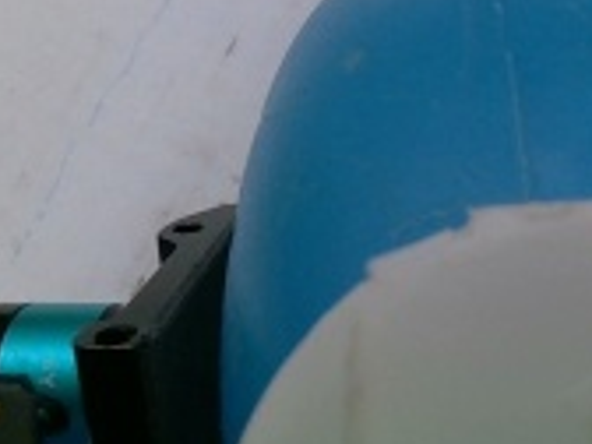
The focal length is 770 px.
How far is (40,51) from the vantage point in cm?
25.3

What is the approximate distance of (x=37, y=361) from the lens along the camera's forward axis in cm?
9.8

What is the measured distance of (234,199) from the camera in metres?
0.23

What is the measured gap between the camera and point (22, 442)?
8.2 centimetres

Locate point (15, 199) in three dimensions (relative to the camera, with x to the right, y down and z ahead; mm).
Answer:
(-84, -7, 252)

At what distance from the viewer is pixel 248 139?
9.22 inches

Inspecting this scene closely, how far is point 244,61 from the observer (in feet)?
0.78

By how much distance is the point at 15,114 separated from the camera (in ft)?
0.83

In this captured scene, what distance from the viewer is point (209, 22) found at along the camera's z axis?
0.24 metres

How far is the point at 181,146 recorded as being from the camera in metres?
0.24
